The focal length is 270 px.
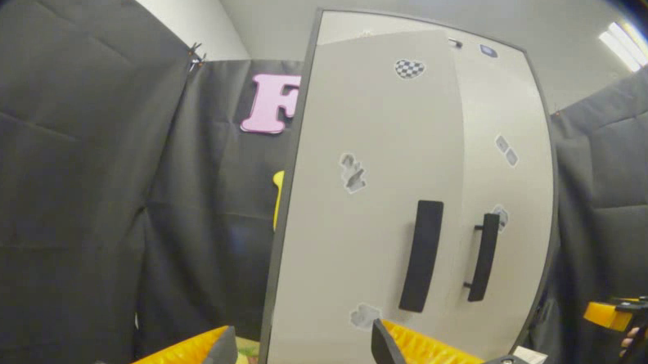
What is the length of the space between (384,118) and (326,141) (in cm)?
11.1

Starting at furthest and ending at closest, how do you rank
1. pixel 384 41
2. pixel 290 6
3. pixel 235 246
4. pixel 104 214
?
1. pixel 290 6
2. pixel 235 246
3. pixel 104 214
4. pixel 384 41

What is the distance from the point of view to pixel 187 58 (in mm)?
1122

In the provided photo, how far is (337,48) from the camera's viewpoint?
47.9 cm

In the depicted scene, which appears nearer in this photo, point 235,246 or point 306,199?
point 306,199

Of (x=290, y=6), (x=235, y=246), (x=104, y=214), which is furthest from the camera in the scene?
(x=290, y=6)

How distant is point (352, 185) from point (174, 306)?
0.985 meters

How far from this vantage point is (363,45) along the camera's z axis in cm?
44.0

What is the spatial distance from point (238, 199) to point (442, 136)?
848 mm

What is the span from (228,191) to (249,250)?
282mm

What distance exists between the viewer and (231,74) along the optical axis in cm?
116.1

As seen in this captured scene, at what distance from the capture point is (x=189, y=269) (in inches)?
35.10

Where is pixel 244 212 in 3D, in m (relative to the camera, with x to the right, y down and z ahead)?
(-0.313, 0.134, 0.987)

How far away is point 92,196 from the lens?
627mm

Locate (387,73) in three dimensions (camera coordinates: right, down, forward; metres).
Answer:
(0.110, -0.211, 0.401)

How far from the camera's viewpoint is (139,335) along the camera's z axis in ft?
2.510

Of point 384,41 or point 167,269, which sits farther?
point 167,269

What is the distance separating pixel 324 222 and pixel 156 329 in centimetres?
105.2

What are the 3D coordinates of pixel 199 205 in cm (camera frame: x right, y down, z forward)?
(-50.0, 10.4, 96.1)

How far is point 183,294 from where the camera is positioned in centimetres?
86.5

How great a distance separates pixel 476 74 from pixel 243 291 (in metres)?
1.105

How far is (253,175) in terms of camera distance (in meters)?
1.034

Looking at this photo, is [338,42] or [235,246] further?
[235,246]
